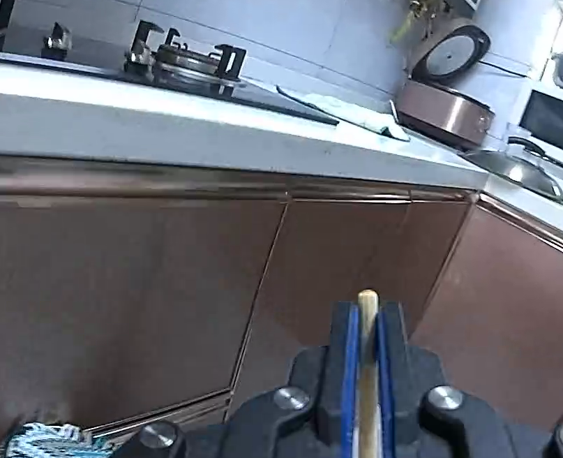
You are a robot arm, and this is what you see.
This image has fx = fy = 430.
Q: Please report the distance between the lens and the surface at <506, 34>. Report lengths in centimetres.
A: 131.6 centimetres
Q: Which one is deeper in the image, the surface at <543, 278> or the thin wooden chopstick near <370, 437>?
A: the surface at <543, 278>
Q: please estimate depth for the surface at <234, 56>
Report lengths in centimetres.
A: 72.3 centimetres
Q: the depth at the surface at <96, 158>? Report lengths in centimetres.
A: 31.7 centimetres
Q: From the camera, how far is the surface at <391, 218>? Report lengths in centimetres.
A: 68.6 centimetres
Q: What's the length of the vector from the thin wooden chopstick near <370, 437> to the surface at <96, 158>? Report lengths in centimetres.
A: 28.8 centimetres
